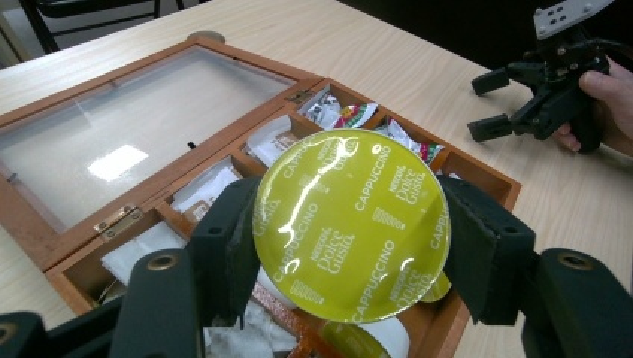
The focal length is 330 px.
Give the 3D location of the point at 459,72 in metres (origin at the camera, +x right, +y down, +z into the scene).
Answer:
(0.200, -0.151, 0.454)

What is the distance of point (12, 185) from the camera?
0.219 meters

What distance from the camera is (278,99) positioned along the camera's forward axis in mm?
288

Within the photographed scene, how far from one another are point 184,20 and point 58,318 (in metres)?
0.394

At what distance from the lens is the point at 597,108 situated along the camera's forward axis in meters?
0.337

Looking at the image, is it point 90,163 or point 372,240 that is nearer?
point 372,240

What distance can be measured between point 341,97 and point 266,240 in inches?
9.59

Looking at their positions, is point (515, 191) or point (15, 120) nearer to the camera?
point (515, 191)

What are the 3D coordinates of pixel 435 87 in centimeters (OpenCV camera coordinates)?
(15.5, -12.1, 42.3)

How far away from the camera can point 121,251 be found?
0.616 feet

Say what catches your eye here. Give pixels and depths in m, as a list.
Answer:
- capsule (351, 223): 0.086 m

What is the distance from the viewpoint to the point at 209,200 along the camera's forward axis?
22.2 centimetres

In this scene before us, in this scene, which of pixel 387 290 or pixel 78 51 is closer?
pixel 387 290

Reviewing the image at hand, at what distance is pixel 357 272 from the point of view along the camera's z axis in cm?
8.3

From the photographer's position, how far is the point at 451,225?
0.286 ft

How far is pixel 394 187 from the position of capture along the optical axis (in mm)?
87

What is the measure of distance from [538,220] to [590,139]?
134mm

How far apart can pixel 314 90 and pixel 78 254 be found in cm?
21.6
